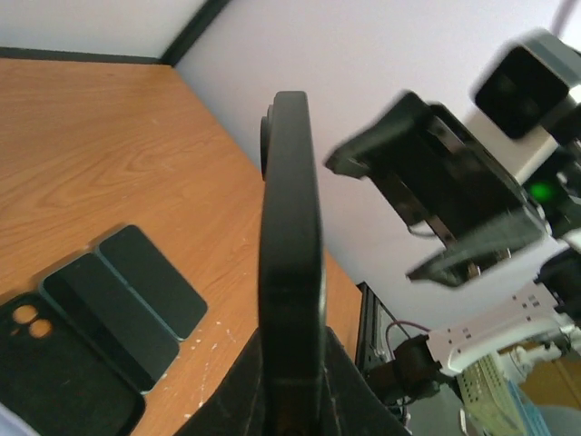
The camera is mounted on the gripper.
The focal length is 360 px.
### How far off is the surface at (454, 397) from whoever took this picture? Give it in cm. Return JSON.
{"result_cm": 94.3}

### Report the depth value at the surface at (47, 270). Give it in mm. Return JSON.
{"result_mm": 338}

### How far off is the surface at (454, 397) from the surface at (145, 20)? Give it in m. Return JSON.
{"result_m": 1.142}

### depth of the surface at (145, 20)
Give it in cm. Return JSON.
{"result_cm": 65.1}

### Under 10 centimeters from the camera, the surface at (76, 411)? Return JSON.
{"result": false}

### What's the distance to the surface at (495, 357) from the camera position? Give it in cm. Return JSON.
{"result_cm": 119.7}

